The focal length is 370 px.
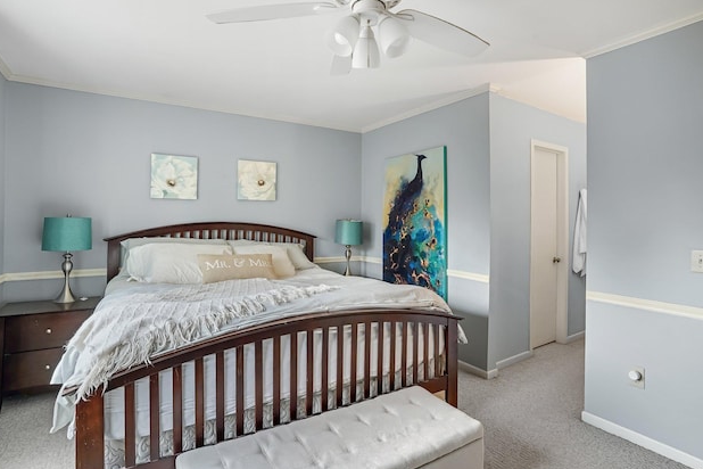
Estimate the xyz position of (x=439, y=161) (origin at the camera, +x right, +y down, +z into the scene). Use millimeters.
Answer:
(865, -723, 3646)

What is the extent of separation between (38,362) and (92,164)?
5.54 ft

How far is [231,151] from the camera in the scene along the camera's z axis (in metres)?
3.96

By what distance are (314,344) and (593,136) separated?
7.49ft

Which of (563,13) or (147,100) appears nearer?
(563,13)

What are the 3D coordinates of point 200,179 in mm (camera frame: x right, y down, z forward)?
(-1554, -569, 3795)

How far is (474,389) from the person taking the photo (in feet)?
9.92

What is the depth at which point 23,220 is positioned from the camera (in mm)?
3055

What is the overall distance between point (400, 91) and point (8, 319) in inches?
139

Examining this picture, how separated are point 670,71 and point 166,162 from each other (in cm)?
395

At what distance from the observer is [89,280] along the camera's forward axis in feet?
10.8

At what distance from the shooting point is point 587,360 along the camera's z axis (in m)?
2.56

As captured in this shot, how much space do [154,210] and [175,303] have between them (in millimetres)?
2033

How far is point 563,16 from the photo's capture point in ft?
6.91

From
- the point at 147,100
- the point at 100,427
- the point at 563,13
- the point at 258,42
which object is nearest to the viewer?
the point at 100,427

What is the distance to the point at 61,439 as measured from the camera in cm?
227

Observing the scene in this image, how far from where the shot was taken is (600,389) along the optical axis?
2482 mm

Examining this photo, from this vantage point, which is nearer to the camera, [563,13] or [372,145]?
[563,13]

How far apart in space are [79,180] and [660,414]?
4638 millimetres

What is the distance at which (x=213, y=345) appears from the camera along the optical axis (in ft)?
5.32

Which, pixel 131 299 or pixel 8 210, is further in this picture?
pixel 8 210

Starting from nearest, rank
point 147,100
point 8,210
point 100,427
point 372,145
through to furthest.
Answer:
point 100,427 → point 8,210 → point 147,100 → point 372,145

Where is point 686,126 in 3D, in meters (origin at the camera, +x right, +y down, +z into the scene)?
(1.88, -0.61, 2.10)
